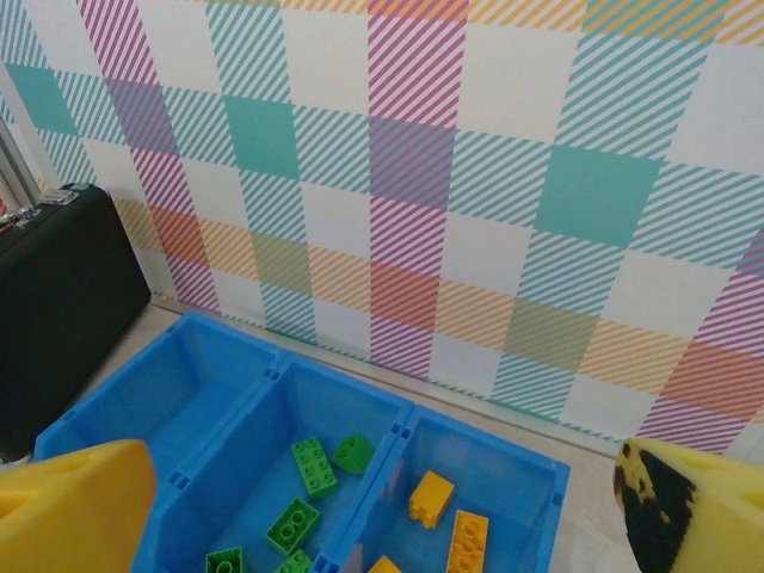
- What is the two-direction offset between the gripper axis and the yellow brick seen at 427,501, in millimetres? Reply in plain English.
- The in-plane displacement from the gripper axis to the yellow brick seen at 427,501 amounts to 50mm right and 334mm down.
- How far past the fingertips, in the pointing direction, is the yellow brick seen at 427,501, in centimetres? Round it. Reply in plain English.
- Moving straight along its axis, the tool tip reaches the level of the yellow brick seen at 427,501 after 26cm.
